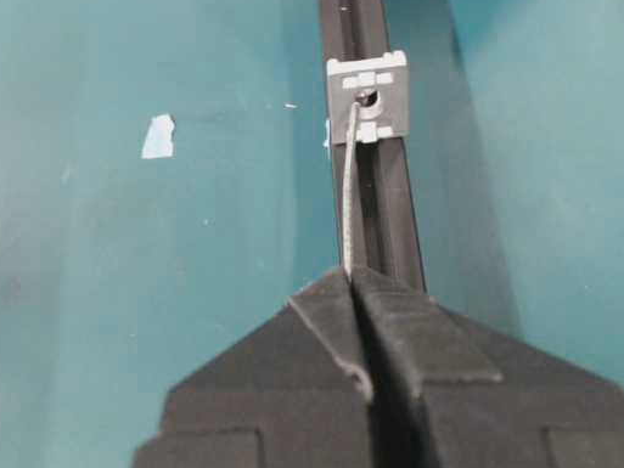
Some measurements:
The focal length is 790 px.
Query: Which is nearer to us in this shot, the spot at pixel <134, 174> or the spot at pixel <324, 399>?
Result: the spot at pixel <324, 399>
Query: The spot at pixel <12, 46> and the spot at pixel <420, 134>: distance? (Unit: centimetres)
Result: 16.4 centimetres
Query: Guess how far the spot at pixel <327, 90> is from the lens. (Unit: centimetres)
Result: 19.6 centimetres
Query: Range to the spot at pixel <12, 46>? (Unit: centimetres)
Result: 30.7 centimetres
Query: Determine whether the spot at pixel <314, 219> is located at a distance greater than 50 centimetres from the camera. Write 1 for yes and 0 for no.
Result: 0
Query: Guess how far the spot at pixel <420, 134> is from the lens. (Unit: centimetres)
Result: 26.2 centimetres
